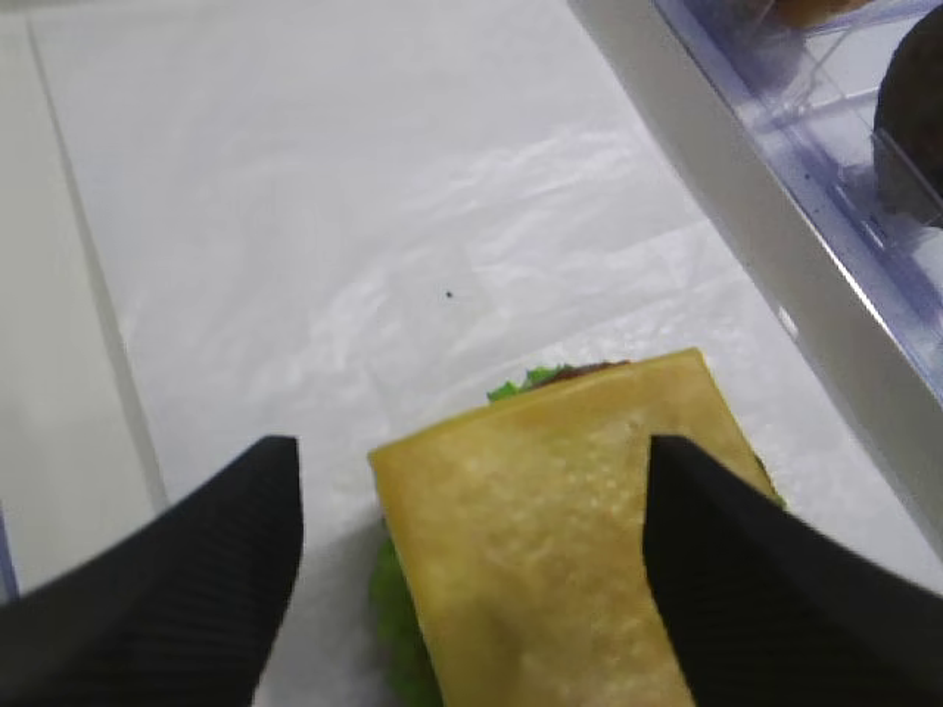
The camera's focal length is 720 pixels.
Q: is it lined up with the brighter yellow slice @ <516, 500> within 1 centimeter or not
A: no
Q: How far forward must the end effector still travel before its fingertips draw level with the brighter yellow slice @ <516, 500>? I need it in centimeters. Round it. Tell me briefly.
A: 3 centimeters in the pointing direction.
